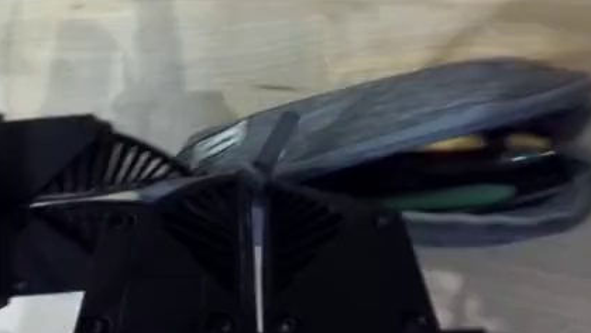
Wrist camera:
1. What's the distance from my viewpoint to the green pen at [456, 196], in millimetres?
246
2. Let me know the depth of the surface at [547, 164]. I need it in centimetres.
24.8
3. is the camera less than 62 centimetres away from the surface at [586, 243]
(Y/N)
Y
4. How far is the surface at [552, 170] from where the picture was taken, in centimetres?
24.8
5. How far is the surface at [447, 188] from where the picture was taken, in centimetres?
24.7
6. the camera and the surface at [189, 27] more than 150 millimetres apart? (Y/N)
Y
